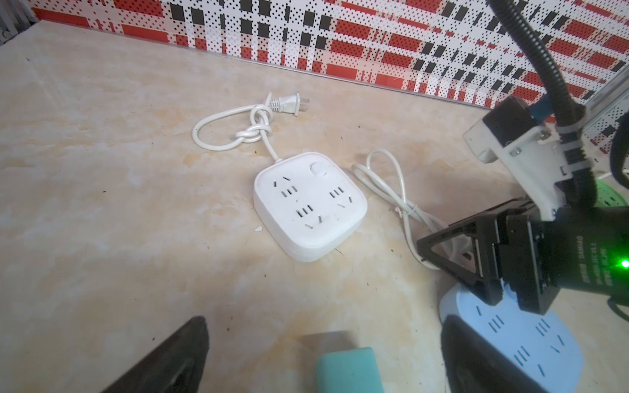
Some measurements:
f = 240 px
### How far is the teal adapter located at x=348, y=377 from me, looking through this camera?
about 15.8 cm

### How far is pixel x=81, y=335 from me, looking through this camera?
about 16.5 cm

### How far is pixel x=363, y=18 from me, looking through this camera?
about 44.4 cm

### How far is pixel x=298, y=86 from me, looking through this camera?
about 41.1 cm

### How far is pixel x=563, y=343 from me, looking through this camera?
about 19.1 cm

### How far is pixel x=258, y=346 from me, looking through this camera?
about 18.1 cm

